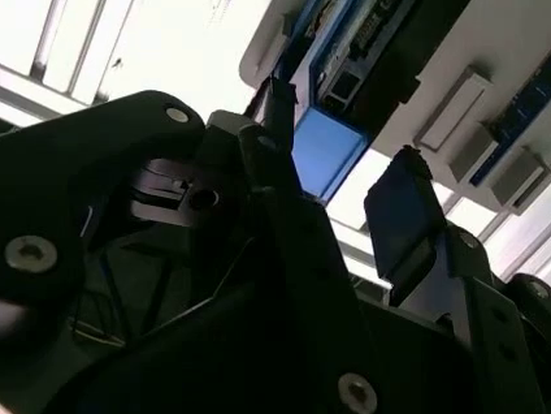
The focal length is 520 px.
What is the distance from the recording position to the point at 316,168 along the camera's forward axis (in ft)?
0.531

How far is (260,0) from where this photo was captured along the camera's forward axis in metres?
0.287

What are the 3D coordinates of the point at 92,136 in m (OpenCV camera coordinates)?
(-0.032, -0.012, 0.090)

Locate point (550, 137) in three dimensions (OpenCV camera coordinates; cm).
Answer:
(17.6, -4.4, 31.8)

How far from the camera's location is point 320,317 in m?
0.073

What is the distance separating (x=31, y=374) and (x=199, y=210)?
0.047 meters

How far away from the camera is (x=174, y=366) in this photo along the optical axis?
0.067 meters

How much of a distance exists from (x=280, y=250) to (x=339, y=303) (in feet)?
0.041

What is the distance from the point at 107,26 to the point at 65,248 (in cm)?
26.6

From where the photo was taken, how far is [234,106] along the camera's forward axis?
0.325 meters

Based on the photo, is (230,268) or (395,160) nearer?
(230,268)

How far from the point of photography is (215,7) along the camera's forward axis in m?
0.291

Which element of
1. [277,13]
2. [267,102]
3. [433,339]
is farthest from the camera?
[277,13]

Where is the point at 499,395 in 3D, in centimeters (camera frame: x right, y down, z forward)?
(3.2, 2.7, 7.4)

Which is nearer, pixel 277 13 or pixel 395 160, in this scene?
pixel 395 160

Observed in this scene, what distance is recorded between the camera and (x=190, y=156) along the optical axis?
0.105 metres

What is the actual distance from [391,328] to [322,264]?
0.017 meters

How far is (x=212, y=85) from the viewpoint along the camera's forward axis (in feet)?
1.042

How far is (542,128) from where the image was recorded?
31.4 cm

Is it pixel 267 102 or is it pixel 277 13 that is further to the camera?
pixel 277 13

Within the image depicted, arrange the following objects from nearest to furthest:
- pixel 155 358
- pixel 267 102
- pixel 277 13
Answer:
pixel 155 358 < pixel 267 102 < pixel 277 13

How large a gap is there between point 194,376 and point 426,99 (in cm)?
27.4

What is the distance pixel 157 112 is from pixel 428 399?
71 mm
